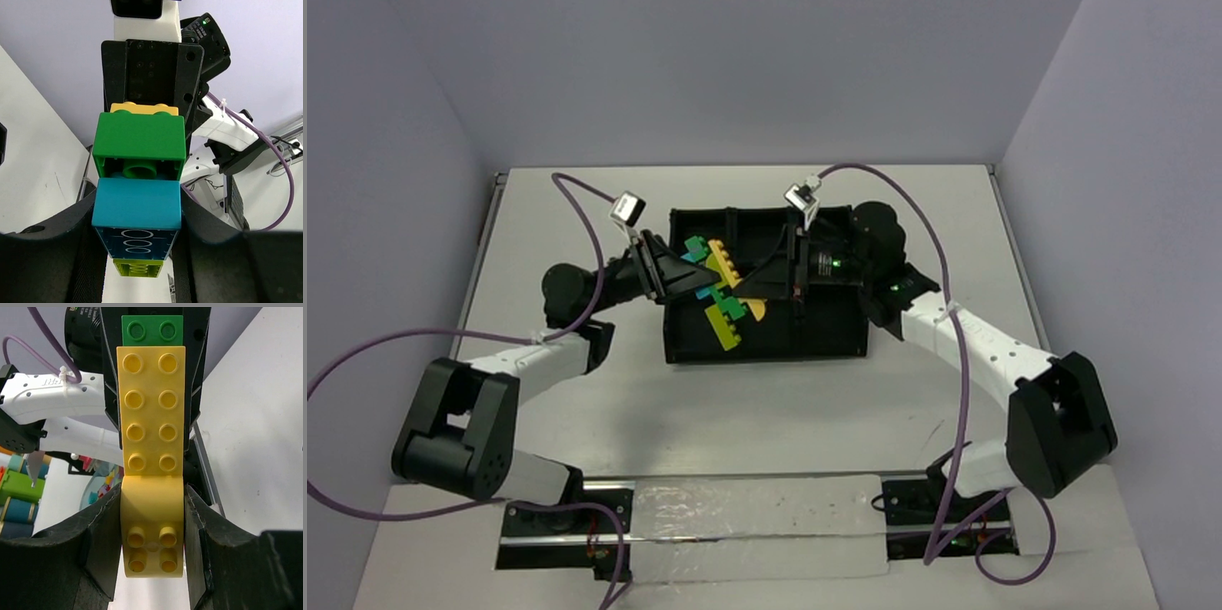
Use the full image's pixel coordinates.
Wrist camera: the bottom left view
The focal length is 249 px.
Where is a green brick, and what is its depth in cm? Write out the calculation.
Pixel: (152, 331)
Opposite edges: (122, 330), (182, 330)
Size in the image = 182 - 122 = 60 px
Real size ~ 3.0 cm
Distance = focal length * real size / size in the image = 249 * 3.0 / 60 = 12.4 cm
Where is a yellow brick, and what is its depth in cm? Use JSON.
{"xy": [151, 433], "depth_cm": 12.2}
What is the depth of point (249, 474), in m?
0.454
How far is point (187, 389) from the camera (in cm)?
16.0
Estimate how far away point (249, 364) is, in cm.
54.7
